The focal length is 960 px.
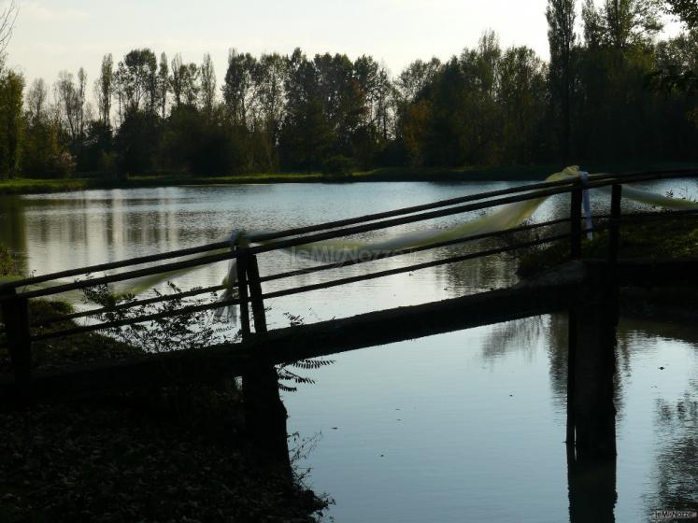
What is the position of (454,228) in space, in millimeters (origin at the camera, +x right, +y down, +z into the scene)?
(1172, -368, 10617)

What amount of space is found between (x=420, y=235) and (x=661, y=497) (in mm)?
3789

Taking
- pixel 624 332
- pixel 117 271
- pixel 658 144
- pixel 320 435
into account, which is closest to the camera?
pixel 320 435

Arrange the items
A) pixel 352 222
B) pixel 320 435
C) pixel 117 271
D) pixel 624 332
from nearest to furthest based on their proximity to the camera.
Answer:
pixel 352 222 < pixel 320 435 < pixel 624 332 < pixel 117 271

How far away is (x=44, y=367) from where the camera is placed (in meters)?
10.9

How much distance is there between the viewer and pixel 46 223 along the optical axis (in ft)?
156

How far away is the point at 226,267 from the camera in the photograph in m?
26.0

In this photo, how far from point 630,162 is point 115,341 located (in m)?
58.8

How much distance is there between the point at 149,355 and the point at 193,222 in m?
37.3

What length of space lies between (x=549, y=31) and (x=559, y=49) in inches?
63.9

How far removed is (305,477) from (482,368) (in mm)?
5697

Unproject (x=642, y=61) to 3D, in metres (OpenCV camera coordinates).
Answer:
(21.26, -14.52, 69.31)

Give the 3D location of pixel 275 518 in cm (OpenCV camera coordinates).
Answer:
(-61, 213, 793)

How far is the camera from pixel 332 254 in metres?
11.1

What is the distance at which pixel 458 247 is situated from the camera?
31.9m

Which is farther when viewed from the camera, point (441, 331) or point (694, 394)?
point (694, 394)

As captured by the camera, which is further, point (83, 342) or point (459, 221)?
point (459, 221)

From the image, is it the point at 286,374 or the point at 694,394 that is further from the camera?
the point at 694,394

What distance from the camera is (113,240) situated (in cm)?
3931

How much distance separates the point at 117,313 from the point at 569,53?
64.3 meters

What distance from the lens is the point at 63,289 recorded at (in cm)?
934

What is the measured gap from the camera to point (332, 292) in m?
22.4

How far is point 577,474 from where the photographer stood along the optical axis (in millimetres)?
10523
